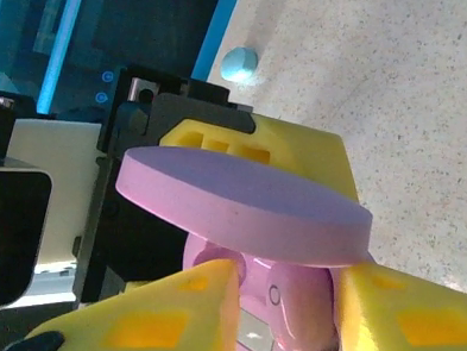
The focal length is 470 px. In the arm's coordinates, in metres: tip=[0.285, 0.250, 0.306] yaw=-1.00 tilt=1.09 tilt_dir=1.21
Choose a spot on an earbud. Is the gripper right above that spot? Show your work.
Earbud: pixel (298, 292)
Where the gripper would land: (307, 281)
Offset right in the picture ≈ -0.003 m
Offset up in the picture ≈ -0.001 m
Picture right, in the arm's axes = (cos(yaw), sin(yaw)) = (cos(-1.00), sin(-1.00)) = (0.540, -0.841)
Picture up, in the arm's axes = (-sin(yaw), cos(yaw)) = (0.841, 0.540)
Move = offset right · picture right + offset up · picture up = -0.003 · (0.540, -0.841) + (-0.001) · (0.841, 0.540) = (-0.002, 0.002) m
Target = tip + move = (0.285, 0.250) + (-0.002, 0.002) = (0.283, 0.252) m
Length of the move = √((-0.002)² + 0.002²) = 0.003 m
Lined up (within 0.02 m)? 0.003 < 0.02, so yes
